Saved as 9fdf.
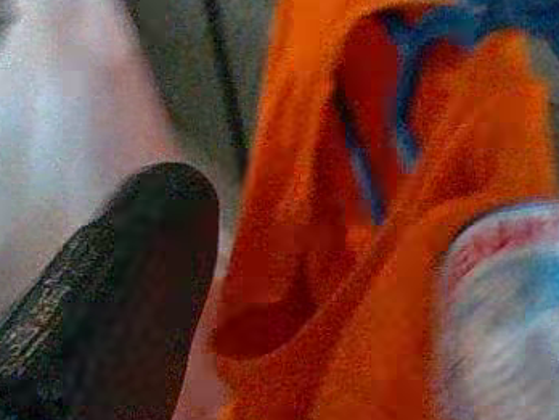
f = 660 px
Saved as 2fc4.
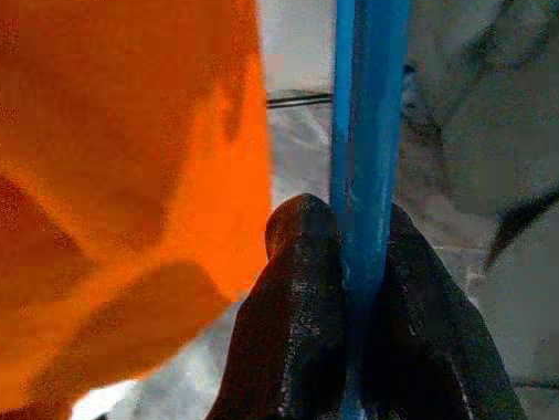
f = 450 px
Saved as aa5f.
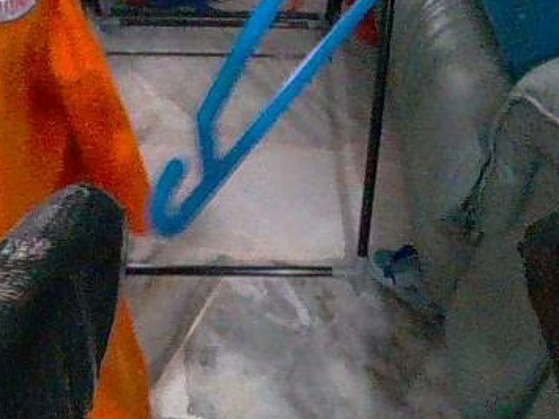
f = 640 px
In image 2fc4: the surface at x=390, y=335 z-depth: 6 cm
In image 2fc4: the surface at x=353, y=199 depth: 6 cm
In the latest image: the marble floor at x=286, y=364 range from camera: 94 cm
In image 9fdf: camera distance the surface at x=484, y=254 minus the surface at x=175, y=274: 5 cm
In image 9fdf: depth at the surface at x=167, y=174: 10 cm
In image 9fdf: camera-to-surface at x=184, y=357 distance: 10 cm
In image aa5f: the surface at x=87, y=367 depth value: 8 cm
